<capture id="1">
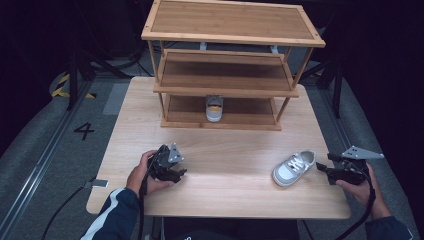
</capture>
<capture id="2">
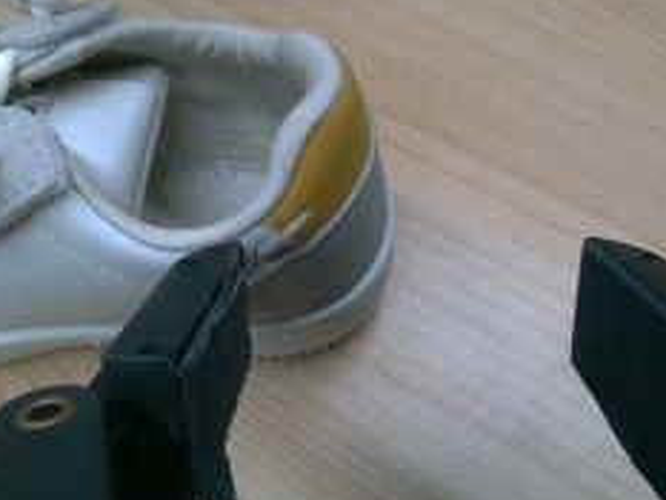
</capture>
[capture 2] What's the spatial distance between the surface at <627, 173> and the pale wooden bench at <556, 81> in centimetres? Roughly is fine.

Around 4 cm

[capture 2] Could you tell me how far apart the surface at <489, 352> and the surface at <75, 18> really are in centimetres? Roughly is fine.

Around 12 cm

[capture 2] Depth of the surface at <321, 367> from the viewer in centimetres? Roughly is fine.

Around 15 cm

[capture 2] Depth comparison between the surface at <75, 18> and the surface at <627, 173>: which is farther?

The surface at <627, 173>

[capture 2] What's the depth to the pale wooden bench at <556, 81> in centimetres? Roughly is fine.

Around 20 cm

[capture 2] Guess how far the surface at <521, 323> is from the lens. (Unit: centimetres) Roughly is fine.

Around 16 cm

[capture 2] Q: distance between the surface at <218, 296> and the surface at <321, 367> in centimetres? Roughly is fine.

Around 8 cm

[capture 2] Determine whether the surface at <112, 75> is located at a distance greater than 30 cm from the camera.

Nope

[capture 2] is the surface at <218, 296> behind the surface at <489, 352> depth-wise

Nope

